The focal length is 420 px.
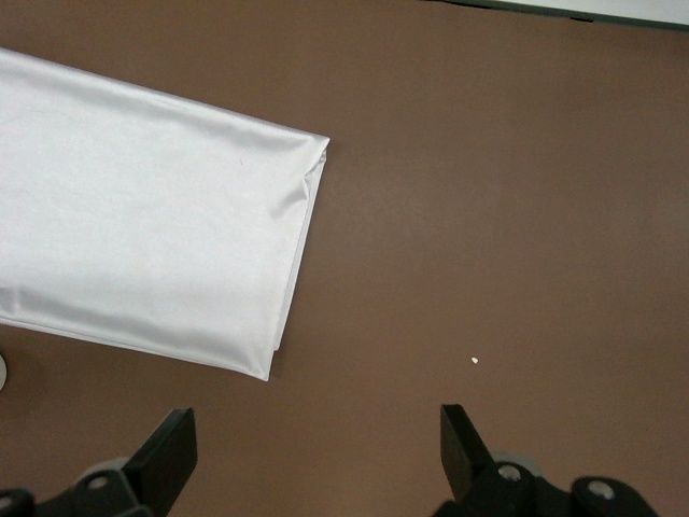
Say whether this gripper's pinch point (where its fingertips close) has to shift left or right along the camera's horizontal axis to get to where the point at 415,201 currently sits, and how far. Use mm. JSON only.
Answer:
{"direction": "right", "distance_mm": 110}

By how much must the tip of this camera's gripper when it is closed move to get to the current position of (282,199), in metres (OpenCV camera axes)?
(-0.078, -0.144, 0.415)

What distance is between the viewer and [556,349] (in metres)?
0.636

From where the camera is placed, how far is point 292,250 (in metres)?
0.584

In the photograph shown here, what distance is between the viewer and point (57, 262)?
556 mm

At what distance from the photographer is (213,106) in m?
0.570

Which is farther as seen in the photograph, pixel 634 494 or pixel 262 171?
pixel 262 171

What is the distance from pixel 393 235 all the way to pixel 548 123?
11.47 inches

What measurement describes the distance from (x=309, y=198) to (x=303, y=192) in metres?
0.013

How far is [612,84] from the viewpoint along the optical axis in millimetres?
630

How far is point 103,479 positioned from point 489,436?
633 millimetres

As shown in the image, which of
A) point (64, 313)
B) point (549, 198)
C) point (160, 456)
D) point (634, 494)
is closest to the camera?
point (634, 494)

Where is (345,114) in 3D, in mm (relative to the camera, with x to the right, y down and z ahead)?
(-3, -207, 591)

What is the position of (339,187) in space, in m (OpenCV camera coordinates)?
(-0.010, -0.103, 0.594)

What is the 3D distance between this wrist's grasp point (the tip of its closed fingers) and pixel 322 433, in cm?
48.2

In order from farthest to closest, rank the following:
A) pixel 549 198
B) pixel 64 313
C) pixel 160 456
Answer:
pixel 549 198, pixel 64 313, pixel 160 456

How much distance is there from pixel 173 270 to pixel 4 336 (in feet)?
0.783

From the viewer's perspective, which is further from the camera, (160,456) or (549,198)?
(549,198)

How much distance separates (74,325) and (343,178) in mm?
417

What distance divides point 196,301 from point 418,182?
355 millimetres

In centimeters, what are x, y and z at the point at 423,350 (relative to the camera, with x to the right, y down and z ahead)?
(11.3, 13.4, 61.6)

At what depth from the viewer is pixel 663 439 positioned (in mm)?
661

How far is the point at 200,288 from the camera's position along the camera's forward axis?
0.574 m

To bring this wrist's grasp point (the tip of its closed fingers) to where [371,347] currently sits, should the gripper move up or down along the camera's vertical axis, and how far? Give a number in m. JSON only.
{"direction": "down", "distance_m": 0.067}

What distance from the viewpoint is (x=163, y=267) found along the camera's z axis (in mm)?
569

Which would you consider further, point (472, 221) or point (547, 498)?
point (472, 221)

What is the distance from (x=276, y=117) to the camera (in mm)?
581
